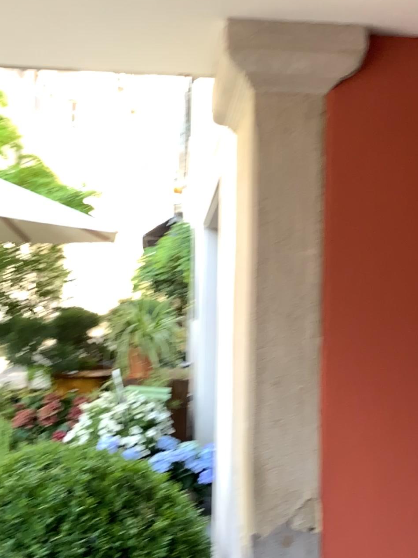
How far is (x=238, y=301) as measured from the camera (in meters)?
1.79

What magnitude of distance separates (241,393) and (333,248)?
0.43 m

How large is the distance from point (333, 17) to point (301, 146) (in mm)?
306

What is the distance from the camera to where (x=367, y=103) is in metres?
1.80

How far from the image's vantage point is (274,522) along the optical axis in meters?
1.74

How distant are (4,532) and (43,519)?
0.36 feet

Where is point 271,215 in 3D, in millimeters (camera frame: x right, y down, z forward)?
(157, -158, 1779)

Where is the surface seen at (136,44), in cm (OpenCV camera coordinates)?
(-19, -61, 187)

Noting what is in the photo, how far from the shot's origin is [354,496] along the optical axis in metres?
1.76

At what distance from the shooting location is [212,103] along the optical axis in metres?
2.15

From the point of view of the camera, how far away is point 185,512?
2.18 m

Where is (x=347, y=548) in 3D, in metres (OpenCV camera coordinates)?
(0.35, 0.68, 1.75)

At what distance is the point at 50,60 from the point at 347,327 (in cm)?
107

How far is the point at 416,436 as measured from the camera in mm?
1772

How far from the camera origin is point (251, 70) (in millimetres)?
1756

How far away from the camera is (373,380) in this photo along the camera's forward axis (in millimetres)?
1773
